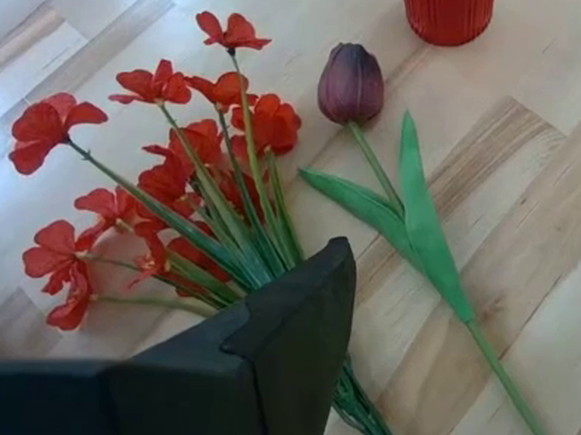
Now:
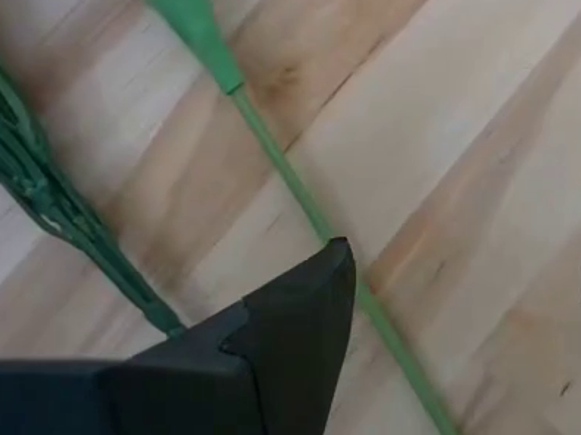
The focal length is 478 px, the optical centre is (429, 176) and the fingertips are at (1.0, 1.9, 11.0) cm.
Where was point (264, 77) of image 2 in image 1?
[480, 306]
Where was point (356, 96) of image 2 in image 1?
[546, 318]
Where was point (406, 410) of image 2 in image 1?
out of view
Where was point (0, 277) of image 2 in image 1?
out of view
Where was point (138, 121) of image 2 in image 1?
[397, 338]
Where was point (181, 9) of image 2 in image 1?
[437, 268]
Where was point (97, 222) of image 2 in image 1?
[376, 414]
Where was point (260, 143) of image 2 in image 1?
[484, 355]
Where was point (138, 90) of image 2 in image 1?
[398, 316]
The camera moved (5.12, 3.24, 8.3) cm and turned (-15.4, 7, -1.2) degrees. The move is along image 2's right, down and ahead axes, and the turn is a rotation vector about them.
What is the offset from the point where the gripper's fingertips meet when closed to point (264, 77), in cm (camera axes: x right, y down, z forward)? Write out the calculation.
Same point in image 1: (480, 306)
Lens distortion: small
With the camera's turn undone = (480, 306) rotated by (15.4, -7, 1.2) degrees = (419, 174)
Shift in x = 419 - 264 = 155 px
Pixels from centre = 419 - 429 = -10 px
Depth = (focal length * move right - pixels from centre * move ahead) / shift = (478 * 5.12 - (-10) * 8.3) / 155 = (2447.36 - (-83)) / 155 = 2530.36 / 155 = 16.3 cm
Right of the camera = (x - centre x) * depth / focal length = (264 - 429) * 16.3 / 478 = -5.6 cm
Down from the camera = (y - centre y) * depth / focal length = (77 - 176) * 16.3 / 478 = -3.4 cm
From the fingertips = (right, down, depth) - fingertips = (-5.6, -3.4, 16.3) - (1.0, 1.9, 11.0) = (-6.6, -5.3, 5.3) cm
Is that point where the fingertips would close? no
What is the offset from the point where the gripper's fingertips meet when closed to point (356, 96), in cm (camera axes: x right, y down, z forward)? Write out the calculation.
Same point in image 1: (546, 318)
Lens distortion: small
With the camera's turn undone = (546, 318) rotated by (15.4, -7, 1.2) degrees = (480, 186)
Shift in x = 480 - 356 = 124 px
Pixels from centre = 480 - 429 = 51 px
Depth = (focal length * move right - pixels from centre * move ahead) / shift = (478 * 5.12 - 51 * 8.3) / 124 = (2447.36 - 423.3) / 124 = 2024.06 / 124 = 16.3 cm
Right of the camera = (x - centre x) * depth / focal length = (356 - 429) * 16.3 / 478 = -2.5 cm
Down from the camera = (y - centre y) * depth / focal length = (96 - 176) * 16.3 / 478 = -2.7 cm
From the fingertips = (right, down, depth) - fingertips = (-2.5, -2.7, 16.3) - (1.0, 1.9, 11.0) = (-3.5, -4.6, 5.3) cm
Is that point where the fingertips would close? no
